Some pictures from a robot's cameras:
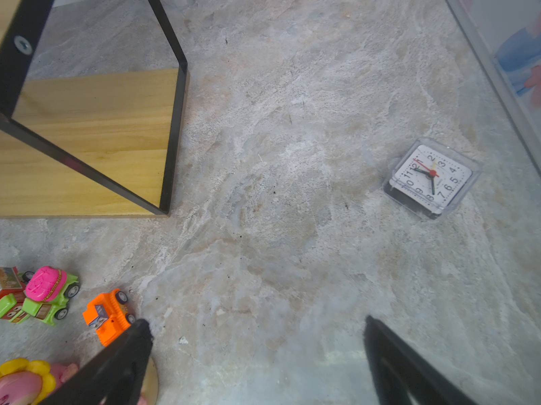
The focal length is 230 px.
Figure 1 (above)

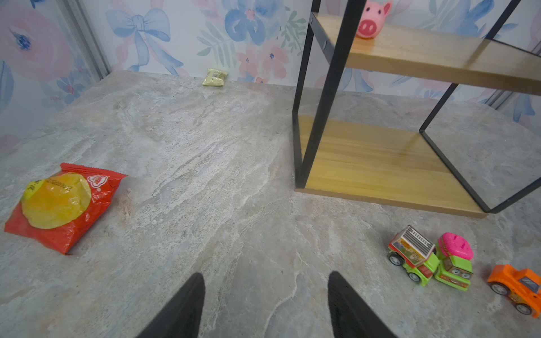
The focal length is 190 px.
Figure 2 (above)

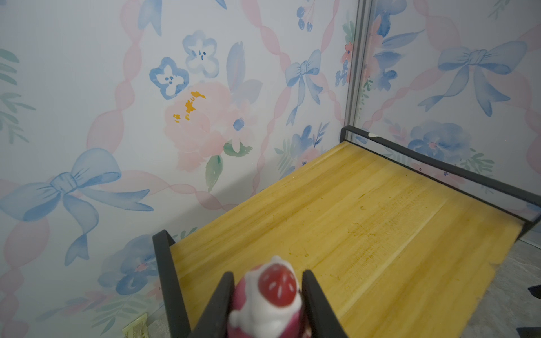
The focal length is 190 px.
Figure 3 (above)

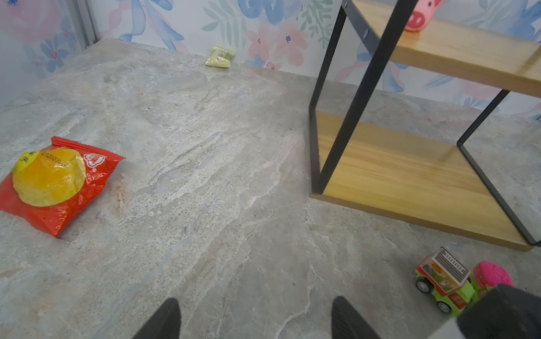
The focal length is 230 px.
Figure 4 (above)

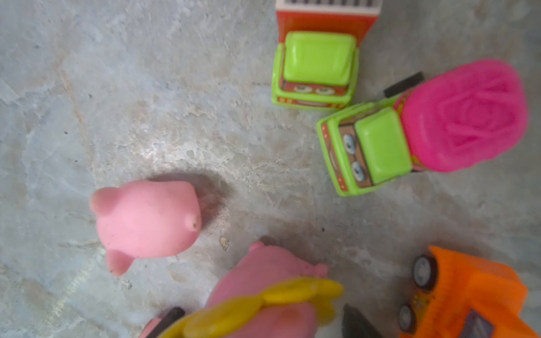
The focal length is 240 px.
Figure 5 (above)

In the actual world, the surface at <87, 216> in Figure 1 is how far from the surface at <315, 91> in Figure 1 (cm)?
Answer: 31.0
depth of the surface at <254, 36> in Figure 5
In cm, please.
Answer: 10.0
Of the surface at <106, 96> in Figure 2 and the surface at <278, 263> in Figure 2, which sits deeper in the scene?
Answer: surface at <106, 96> in Figure 2
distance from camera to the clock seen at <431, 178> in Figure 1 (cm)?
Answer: 22.1
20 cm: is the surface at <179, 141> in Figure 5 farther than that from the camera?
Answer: No
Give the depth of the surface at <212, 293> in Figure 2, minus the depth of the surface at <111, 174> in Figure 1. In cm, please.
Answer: -7.5
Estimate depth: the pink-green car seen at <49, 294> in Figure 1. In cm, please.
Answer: 20.6
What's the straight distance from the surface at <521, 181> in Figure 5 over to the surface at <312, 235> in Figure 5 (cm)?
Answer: 8.3
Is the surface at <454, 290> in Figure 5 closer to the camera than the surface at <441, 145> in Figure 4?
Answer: Yes
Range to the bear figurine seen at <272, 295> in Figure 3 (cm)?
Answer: 6.5
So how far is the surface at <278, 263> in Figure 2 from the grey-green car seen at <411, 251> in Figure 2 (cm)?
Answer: 14.5
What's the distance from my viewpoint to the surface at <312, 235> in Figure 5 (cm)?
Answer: 10.8
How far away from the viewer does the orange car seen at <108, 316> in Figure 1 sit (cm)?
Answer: 20.3
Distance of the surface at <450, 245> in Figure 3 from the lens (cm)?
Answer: 16.8
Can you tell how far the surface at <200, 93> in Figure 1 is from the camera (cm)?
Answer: 30.4
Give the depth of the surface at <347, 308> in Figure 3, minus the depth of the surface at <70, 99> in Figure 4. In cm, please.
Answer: -19.4
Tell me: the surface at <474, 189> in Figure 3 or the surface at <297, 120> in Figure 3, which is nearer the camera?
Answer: surface at <474, 189> in Figure 3
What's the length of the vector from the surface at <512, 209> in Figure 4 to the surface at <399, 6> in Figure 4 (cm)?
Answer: 38.7
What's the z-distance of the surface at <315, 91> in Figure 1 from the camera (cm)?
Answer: 29.4
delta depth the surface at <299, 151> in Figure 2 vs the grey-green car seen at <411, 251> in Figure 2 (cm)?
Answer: 12.4
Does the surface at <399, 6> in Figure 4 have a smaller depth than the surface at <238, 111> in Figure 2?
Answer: Yes
